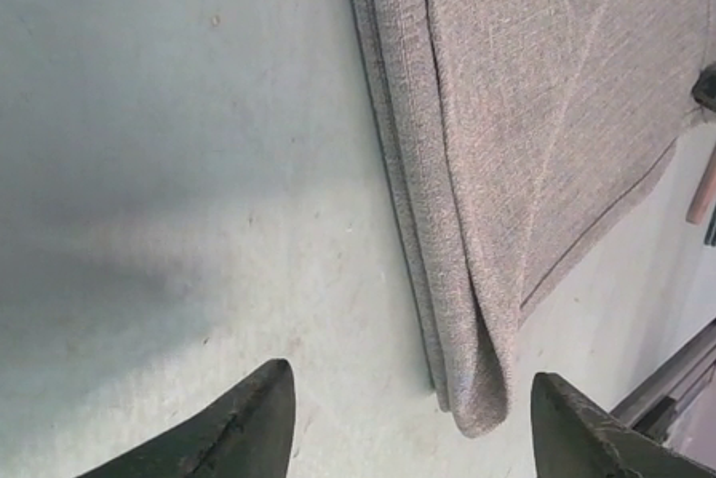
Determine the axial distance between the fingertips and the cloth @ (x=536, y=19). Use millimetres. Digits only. 127
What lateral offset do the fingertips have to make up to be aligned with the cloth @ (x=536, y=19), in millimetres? right 39
